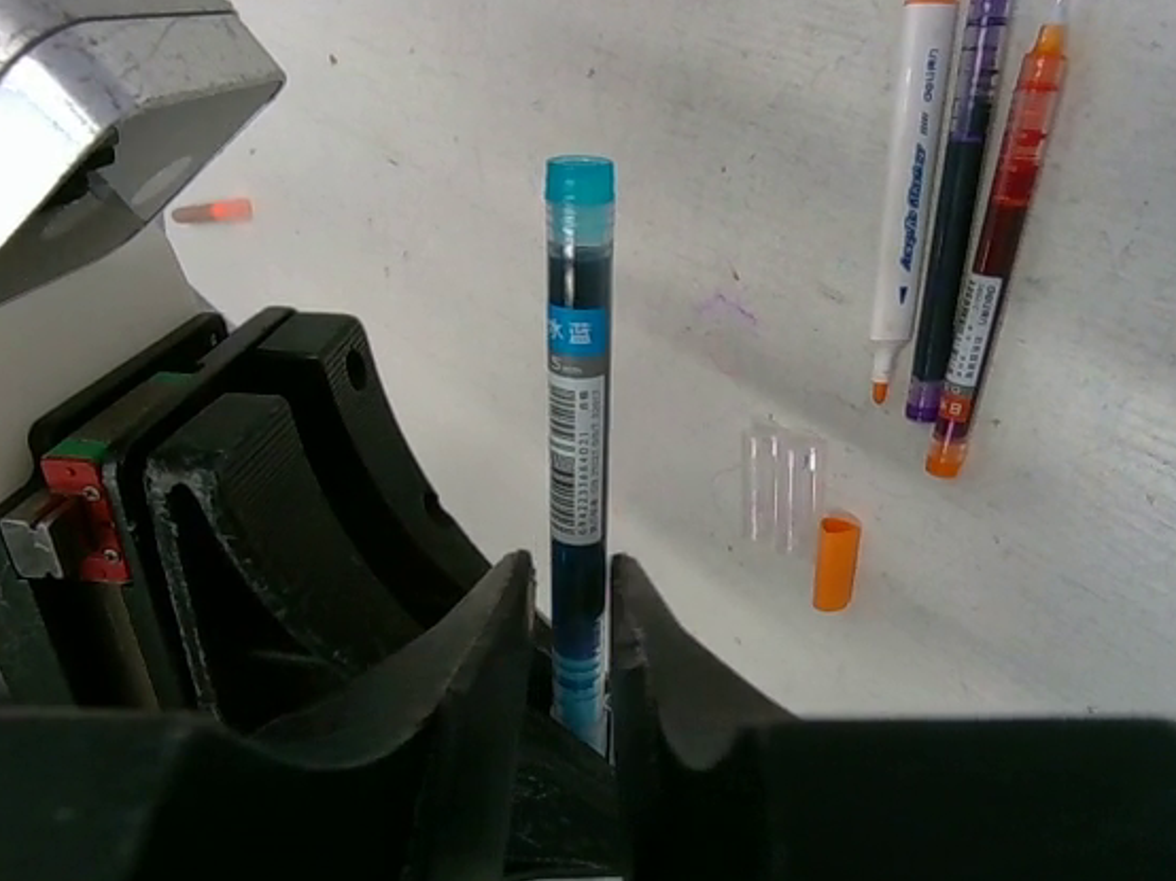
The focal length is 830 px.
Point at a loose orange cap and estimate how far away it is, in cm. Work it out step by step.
Pixel: (835, 561)
Endpoints: (828, 612), (842, 517)
Apparent size = √((842 - 828)² + (612 - 517)²) = 96 px
Real size ≈ 3.3 cm
Depth = focal length × real size / apparent size = 830 × 3.3 / 96 = 28.5 cm
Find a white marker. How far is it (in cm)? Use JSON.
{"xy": [911, 168], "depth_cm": 22.0}
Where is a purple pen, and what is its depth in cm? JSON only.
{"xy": [960, 194], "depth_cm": 21.4}
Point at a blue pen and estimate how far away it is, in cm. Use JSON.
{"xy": [576, 383], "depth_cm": 12.7}
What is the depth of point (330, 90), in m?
0.427
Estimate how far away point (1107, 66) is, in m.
0.191
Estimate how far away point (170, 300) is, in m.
0.147
